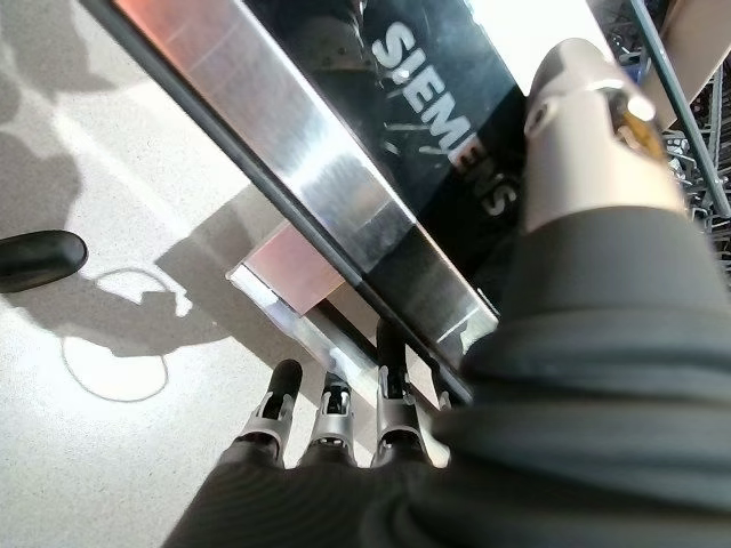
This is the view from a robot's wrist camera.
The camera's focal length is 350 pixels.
> Along the viewing direction, how far away is the spot at pixel (94, 435)? No need to be exact. Spell it out.
forty-eight centimetres
> how far away is the spot at pixel (47, 399) from the camera in this shot
No need to be exact. Spell it out.
forty-five centimetres
> What depth would a depth sensor at the camera report for the spot at pixel (250, 315)? No need to be exact. Spell it out.
fifty-eight centimetres
> What margin of depth does the spot at pixel (237, 178) have over the spot at pixel (77, 255)? No need to be exact. Spell it out.
twelve centimetres
